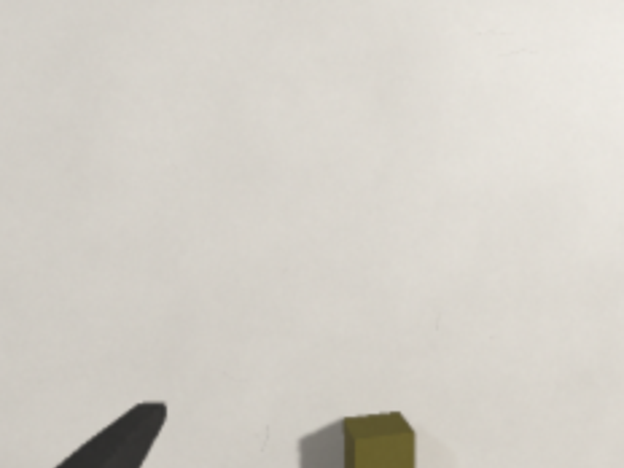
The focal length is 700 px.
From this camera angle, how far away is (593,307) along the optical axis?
38.5 centimetres

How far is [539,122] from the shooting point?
0.370 meters

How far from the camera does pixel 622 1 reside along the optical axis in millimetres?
370

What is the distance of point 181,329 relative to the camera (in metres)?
0.357

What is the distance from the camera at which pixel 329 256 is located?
1.189 ft

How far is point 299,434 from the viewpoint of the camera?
369 mm

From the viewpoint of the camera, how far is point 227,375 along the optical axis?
36.2 cm

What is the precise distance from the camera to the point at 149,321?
35.5 centimetres
